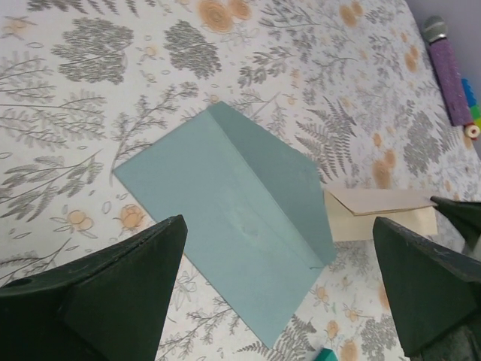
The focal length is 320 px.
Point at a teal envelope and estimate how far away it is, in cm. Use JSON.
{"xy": [219, 174], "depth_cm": 32.0}
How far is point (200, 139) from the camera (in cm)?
31.5
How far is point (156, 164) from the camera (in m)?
0.28
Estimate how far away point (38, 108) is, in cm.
23.7
